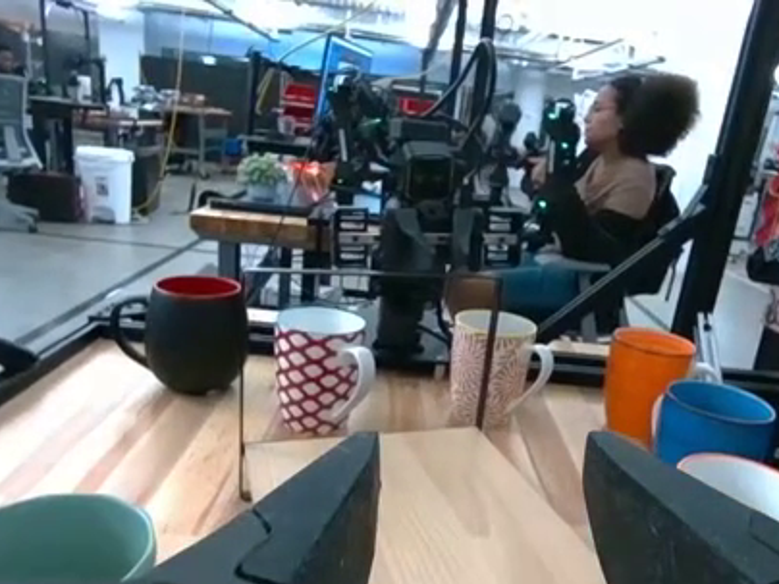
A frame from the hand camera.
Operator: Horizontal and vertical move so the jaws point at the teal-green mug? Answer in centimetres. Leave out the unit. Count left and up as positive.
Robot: [19.7, -13.4]
